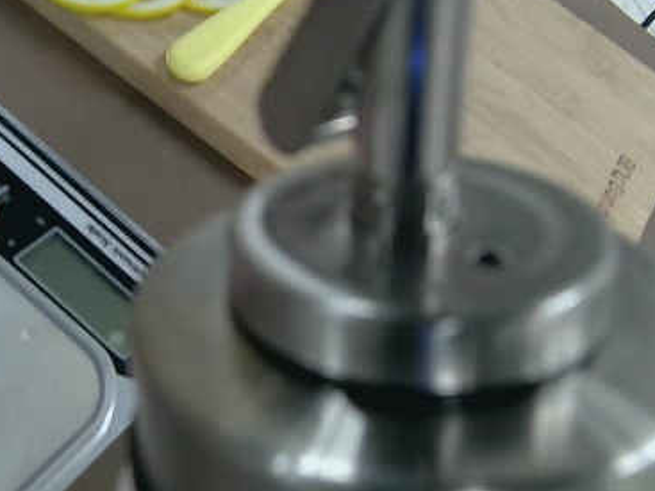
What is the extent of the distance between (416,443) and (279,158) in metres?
0.22

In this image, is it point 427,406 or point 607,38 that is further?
point 607,38

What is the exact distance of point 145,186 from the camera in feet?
1.16

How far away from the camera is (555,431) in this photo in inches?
6.57

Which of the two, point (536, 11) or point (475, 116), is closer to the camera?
point (475, 116)

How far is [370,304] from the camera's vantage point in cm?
16.2

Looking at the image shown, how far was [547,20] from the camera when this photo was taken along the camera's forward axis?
48.8 centimetres

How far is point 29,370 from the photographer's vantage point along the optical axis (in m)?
0.26

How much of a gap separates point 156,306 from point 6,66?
202 mm

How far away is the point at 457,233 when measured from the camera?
0.575 feet

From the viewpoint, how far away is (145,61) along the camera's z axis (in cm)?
36.5

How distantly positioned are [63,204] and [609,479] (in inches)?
8.71

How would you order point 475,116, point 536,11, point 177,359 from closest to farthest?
point 177,359, point 475,116, point 536,11

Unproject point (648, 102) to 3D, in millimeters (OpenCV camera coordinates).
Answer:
(185, -82, 483)

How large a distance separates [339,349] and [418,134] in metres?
0.05

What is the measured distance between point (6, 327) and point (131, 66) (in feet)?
0.49

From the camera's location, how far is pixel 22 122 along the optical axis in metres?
0.35

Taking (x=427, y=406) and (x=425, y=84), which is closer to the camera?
(x=425, y=84)

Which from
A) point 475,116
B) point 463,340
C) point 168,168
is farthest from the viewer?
point 475,116

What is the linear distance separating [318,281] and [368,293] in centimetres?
1.1

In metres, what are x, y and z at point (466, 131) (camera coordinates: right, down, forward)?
(0.069, -0.057, 0.415)

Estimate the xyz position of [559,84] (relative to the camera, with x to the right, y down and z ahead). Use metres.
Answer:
(0.128, -0.089, 0.462)

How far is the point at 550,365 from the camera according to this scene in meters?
0.17
